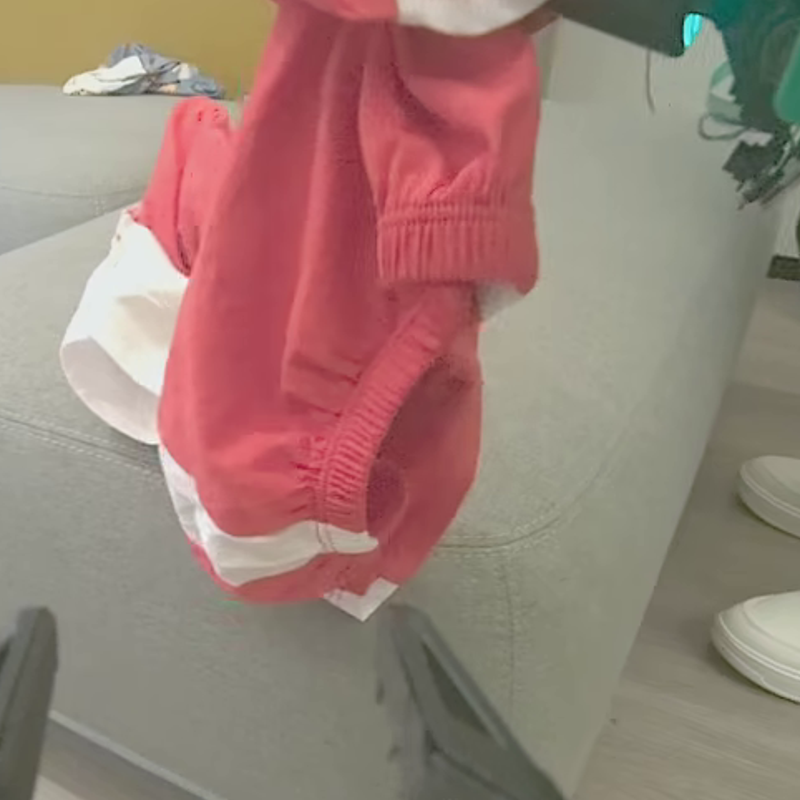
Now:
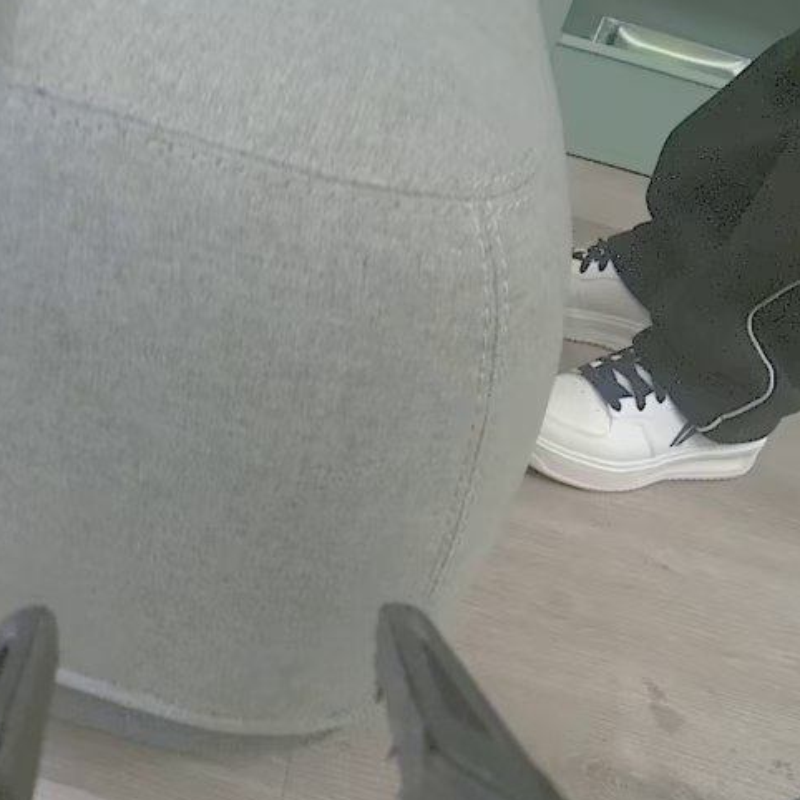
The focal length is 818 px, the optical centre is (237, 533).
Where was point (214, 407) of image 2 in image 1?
[324, 663]
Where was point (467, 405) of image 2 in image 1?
[493, 673]
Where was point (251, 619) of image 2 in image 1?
[363, 799]
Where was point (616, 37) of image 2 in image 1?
out of view
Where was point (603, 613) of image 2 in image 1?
out of view
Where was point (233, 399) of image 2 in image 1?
[334, 659]
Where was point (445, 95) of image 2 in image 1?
[485, 472]
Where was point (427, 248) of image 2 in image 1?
[452, 578]
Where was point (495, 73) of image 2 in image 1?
[541, 441]
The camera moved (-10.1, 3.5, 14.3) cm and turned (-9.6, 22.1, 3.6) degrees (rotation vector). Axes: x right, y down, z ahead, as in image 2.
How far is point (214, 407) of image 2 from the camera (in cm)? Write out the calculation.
In image 1: (324, 663)
Lens distortion: small
Corrected for the turn = (324, 663) rotated by (9.6, -22.1, -3.6) degrees = (6, 530)
Disparity in x = 6 − 214 = -208 px
Pixels from centre = 6 − 237 = -231 px
Depth = (focal length × move right − pixels from centre × move ahead) / disparity = (818 × (-10.1) − (-231) × 14.3) / (-208) = (-8261.8 − (-3303.3)) / (-208) = -4958.5 / (-208) = 23.8 cm
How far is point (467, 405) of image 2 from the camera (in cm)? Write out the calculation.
In image 1: (493, 673)
Lens distortion: small
Corrected for the turn = (493, 673) rotated by (9.6, -22.1, -3.6) degrees = (171, 524)
Disparity in x = 171 − 467 = -296 px
Pixels from centre = 171 − 237 = -66 px
Depth = (focal length × move right − pixels from centre × move ahead) / disparity = (818 × (-10.1) − (-66) × 14.3) / (-296) = (-8261.8 − (-943.8)) / (-296) = -7318 / (-296) = 24.7 cm
